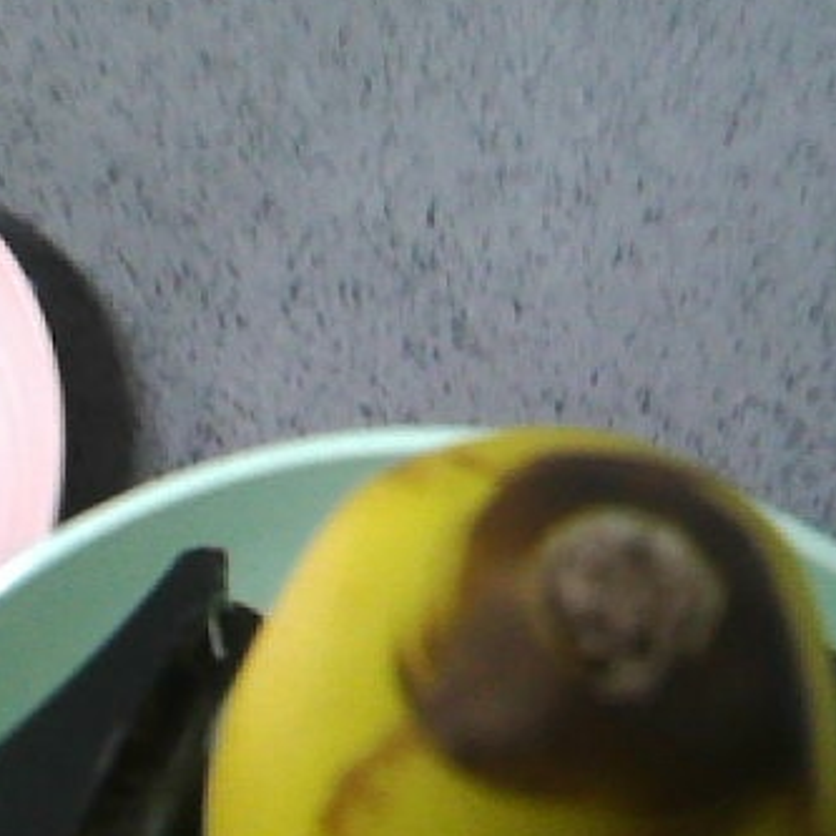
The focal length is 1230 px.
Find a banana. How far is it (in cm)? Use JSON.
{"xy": [538, 696], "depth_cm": 6.1}
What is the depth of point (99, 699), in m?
0.078
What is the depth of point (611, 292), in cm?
28.7
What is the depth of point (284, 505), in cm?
18.2
